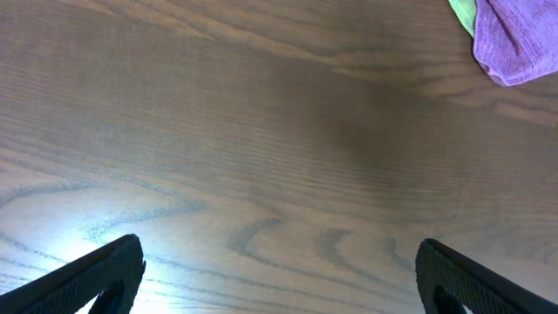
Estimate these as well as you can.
How far does pixel x=58, y=160 lie from the point of view of this shot? (in centimeters) No need to be exact.
Answer:
About 27 cm
Is the gap between the camera and pixel x=241, y=160 smaller than 65 cm?
Answer:
Yes
Which is nearer to the camera, would you say: pixel x=489, y=290 or pixel x=223, y=183?
Answer:
Pixel x=489, y=290
What's the distance from my viewpoint to pixel x=253, y=30? (in centimeters) No need to be exact.
Answer:
About 32 cm
What is the depth value of pixel x=399, y=127? (in centimeters) No need to be exact.
Answer:
About 34 cm
Now find how far pixel x=241, y=160 is from pixel x=399, y=127. (in centimeters) No need to be exact.
Answer:
About 19 cm
